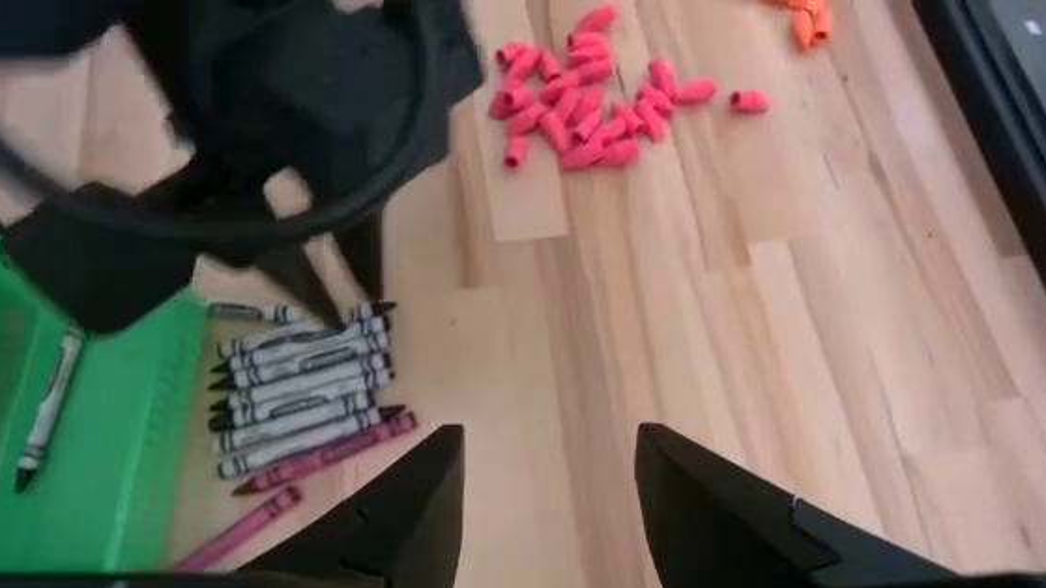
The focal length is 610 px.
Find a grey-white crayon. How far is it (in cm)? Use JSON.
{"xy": [234, 467], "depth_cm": 28.6}
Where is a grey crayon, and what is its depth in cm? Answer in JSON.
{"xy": [30, 459], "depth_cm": 28.1}
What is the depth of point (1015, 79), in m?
0.352
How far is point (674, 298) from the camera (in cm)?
32.3
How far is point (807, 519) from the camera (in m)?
0.070
